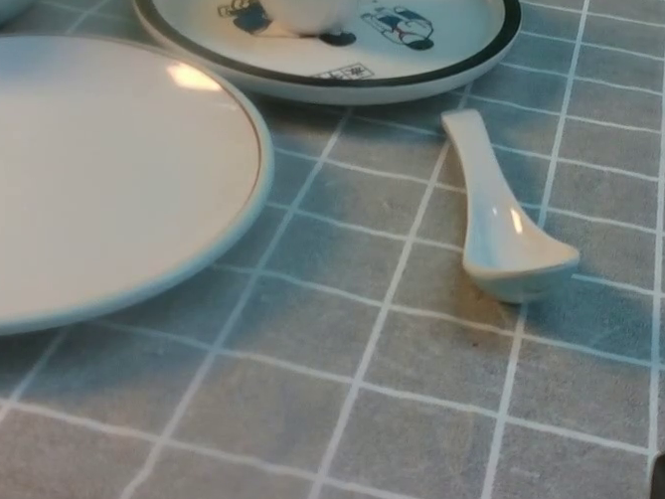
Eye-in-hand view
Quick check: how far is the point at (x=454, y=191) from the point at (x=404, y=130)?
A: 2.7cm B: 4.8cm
B: 4.8cm
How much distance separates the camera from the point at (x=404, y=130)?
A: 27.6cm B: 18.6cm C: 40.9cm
C: 40.9cm
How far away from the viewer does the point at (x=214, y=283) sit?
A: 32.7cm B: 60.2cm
A: 32.7cm
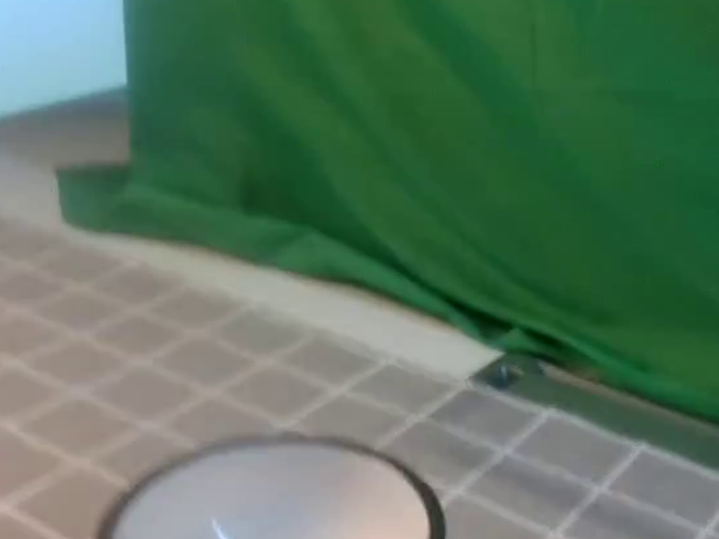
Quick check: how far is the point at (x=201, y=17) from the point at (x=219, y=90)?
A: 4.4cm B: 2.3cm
A: 4.4cm
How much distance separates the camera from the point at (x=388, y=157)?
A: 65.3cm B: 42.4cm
A: 65.3cm
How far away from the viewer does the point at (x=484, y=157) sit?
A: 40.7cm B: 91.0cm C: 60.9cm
C: 60.9cm
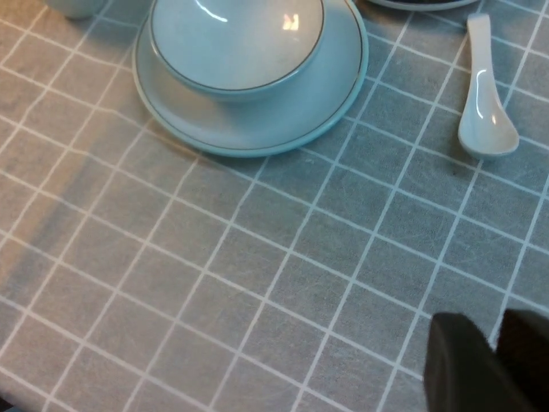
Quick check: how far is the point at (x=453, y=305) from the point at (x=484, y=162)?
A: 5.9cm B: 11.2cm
B: 11.2cm
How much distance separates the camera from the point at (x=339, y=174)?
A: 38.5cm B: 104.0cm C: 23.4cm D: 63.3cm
A: 38.5cm
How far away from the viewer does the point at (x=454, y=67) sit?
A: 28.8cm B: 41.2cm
B: 41.2cm
